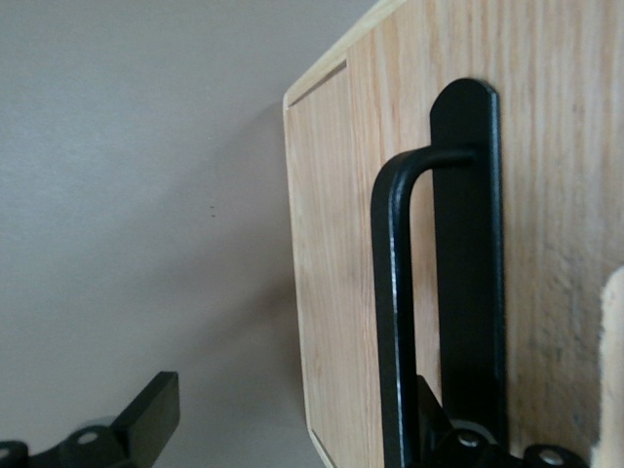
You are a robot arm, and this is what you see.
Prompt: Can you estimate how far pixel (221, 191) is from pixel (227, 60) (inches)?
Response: Approx. 4.4 in

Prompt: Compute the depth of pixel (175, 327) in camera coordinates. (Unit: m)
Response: Approx. 0.332 m

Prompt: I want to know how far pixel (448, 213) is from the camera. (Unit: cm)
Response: Approx. 13.5 cm

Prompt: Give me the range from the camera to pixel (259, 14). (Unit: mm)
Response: Approx. 328 mm

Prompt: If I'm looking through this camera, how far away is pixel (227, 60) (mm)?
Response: Approx. 323 mm

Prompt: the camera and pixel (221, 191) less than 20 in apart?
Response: Yep

